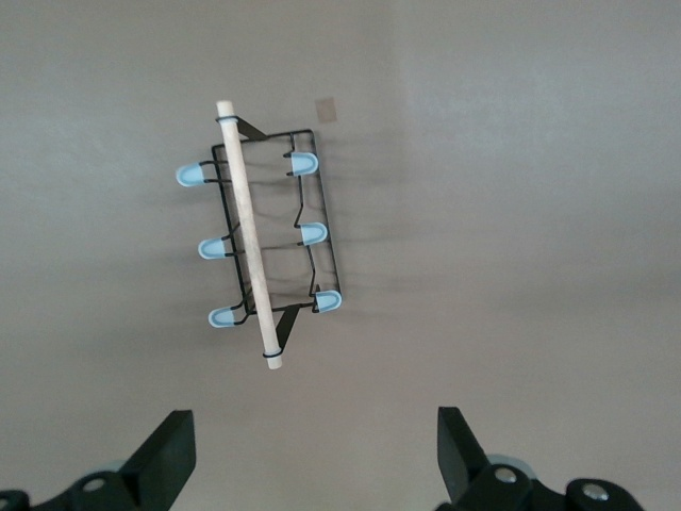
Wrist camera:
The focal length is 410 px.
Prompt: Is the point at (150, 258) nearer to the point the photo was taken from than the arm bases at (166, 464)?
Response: Nope

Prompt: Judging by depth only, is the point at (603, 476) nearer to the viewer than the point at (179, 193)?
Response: Nope

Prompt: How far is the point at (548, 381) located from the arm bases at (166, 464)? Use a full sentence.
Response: A string stretched from the point at (548, 381) to the arm bases at (166, 464) would measure 23 in.

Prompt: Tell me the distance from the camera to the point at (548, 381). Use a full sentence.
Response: The photo places the point at (548, 381) at a depth of 23 in.

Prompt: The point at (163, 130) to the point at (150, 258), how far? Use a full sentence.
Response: From the point at (163, 130) to the point at (150, 258) it is 7 in.

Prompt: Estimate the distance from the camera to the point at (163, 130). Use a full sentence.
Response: In camera coordinates, the point at (163, 130) has a depth of 21 in.

